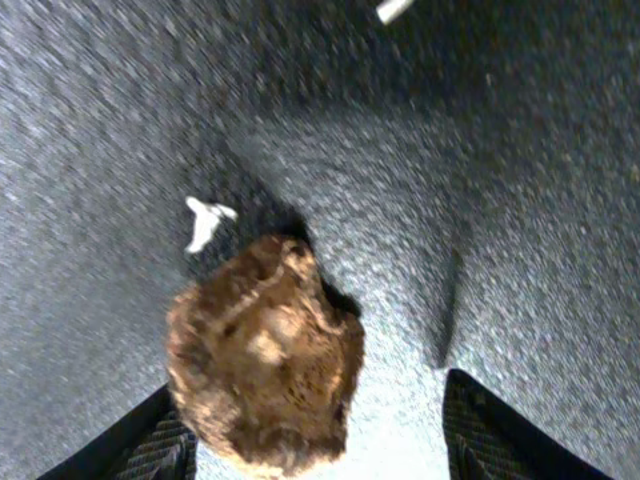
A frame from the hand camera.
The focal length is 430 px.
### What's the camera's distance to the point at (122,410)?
11.8 cm.

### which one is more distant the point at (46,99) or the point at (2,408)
The point at (2,408).

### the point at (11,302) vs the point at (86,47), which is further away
The point at (11,302).

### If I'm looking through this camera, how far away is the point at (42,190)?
8.3 cm.

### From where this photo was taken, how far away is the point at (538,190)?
8.1 cm.

